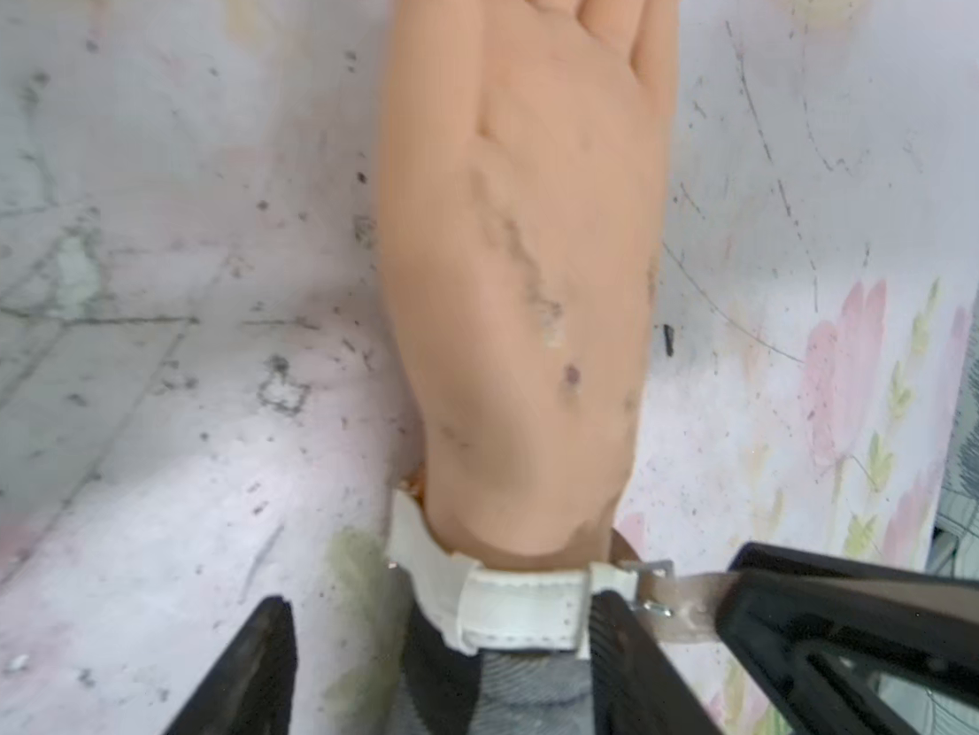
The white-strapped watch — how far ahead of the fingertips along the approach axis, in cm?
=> Along the tool axis, the white-strapped watch sits beyond the tool tip by 1.7 centimeters.
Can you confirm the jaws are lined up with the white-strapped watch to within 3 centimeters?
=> Yes
